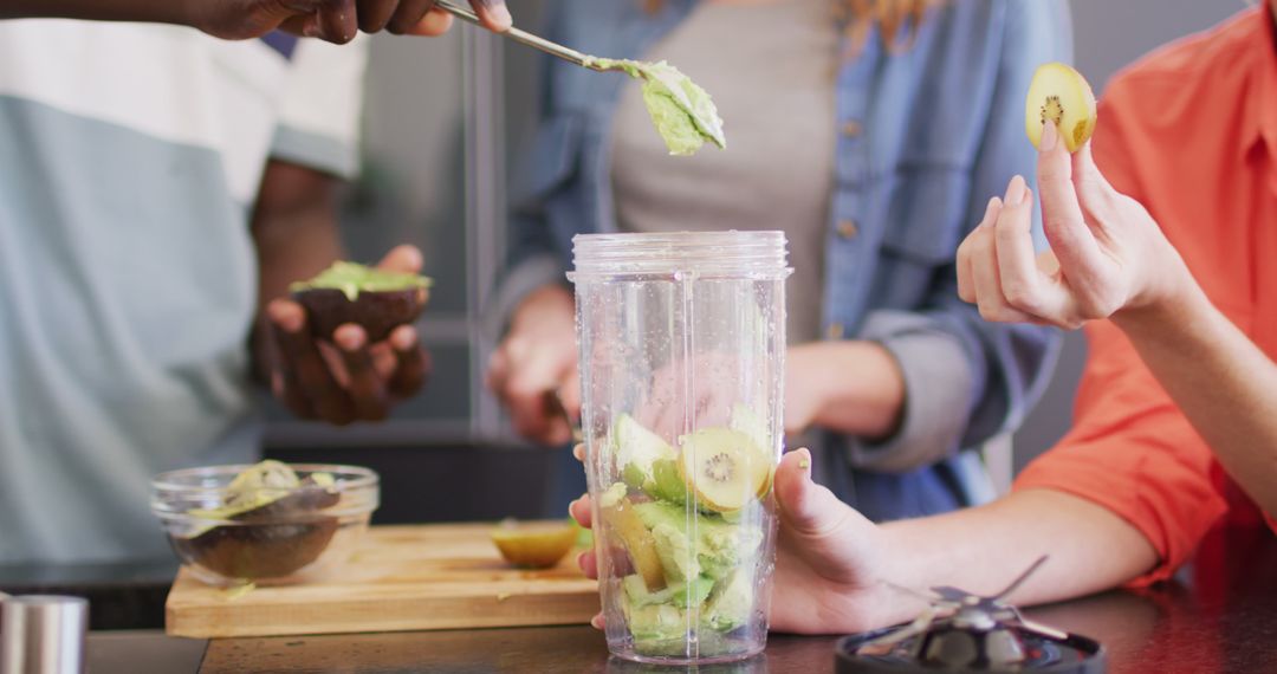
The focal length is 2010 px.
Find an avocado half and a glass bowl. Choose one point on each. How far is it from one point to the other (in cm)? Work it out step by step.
Avocado half: at (266, 532), depth ≈ 109.2 cm
Glass bowl: at (266, 525), depth ≈ 109.4 cm
Gap across the image ≈ 0.4 cm
Depth gap = 109.4 − 109.2 = 0.2 cm
Straight-line distance = √(gap across the image² + depth gap²) = √(0.4² + 0.2²) = 0.4 cm
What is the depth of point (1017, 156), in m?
1.445
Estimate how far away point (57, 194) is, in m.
1.459
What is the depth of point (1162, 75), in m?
1.260
